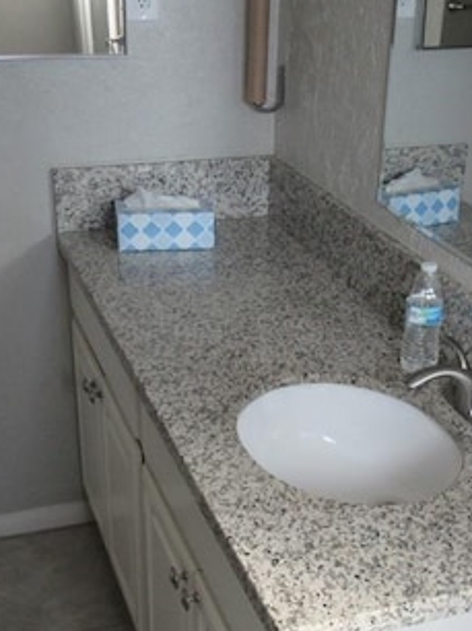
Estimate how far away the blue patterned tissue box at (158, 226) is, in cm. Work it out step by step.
Opposite edges: (113, 226), (216, 226)
Real span ~ 22.7 cm
Apparent span = 216 - 113 = 103 px
Focal length ~ 1010 px
Distance from the camera = focal length * real span / apparent span = 1010 * 22.7 / 103 = 222.6 cm
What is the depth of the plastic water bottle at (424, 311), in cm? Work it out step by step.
Opposite edges: (427, 261), (417, 373)
Real span ~ 18.4 cm
Apparent span = sqrt((427 - 417)**2 + (373 - 261)**2) = 112 px
Distance from the camera = focal length * real span / apparent span = 1010 * 18.4 / 112 = 165.9 cm
